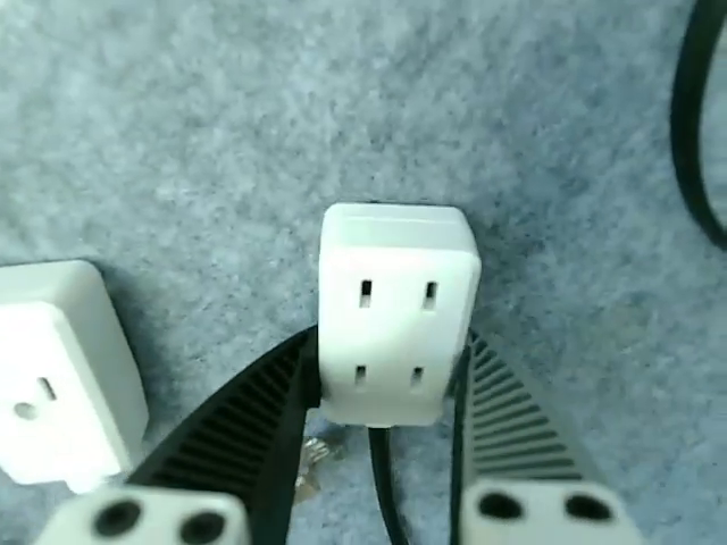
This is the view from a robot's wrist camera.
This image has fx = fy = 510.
Q1. Report the point-to-point distance between pixel (304, 217) and the white outlet socket @ (398, 288). Measure in centimeters.
A1. Roughly 3cm.

Q2. How far does the white outlet socket @ (398, 288) lie from the point of view of this shot (centimeters)?
A2. Roughly 10cm.

Q3. How far away does pixel (578, 252) sit from the point where this was shot (centimeters)?
A3. Roughly 12cm.

Q4. Would you say pixel (623, 458) sits under 7.1cm away from the camera?
A4. No.

Q5. depth of pixel (414, 383)
Measure in centimeters.
A5. Roughly 11cm.

Q6. i need the depth for pixel (620, 351)
Measure in centimeters.
A6. Roughly 14cm.

Q7. Along the viewing direction, how far away is pixel (3, 418) (centimeters)?
A7. Roughly 11cm.

